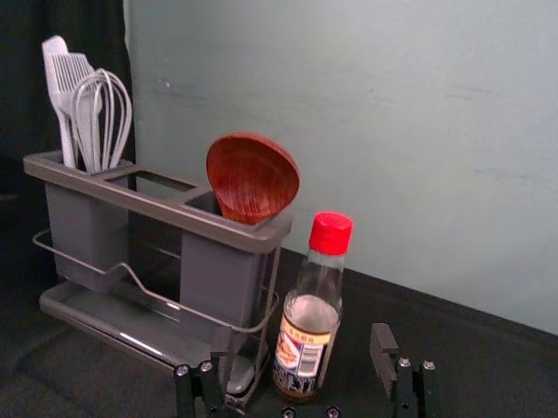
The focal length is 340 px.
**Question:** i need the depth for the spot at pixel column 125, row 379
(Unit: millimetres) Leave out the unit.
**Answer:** 303

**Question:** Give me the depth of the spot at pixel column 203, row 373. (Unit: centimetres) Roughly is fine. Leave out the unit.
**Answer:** 13

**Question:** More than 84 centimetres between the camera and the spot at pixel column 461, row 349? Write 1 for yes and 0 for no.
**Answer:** 0

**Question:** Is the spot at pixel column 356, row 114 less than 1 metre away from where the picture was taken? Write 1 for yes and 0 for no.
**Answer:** 1

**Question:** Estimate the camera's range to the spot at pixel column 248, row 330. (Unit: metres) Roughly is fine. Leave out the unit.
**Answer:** 0.26

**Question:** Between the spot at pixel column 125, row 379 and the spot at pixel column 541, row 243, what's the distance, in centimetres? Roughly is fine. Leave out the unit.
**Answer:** 75

